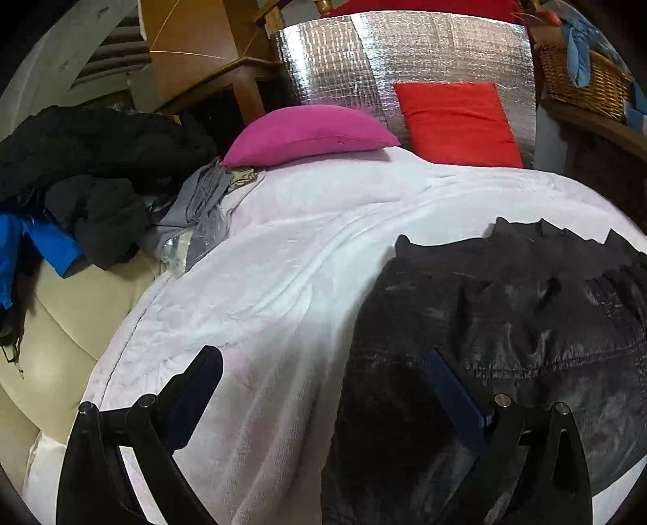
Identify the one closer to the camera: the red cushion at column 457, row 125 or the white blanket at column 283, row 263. white blanket
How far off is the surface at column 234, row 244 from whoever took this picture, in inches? 19.3
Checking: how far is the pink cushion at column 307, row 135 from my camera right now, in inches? 18.0
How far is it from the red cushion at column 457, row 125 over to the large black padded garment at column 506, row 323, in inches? 28.9
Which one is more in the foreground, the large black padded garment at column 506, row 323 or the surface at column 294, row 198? large black padded garment at column 506, row 323
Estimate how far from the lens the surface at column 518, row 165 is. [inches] 21.4
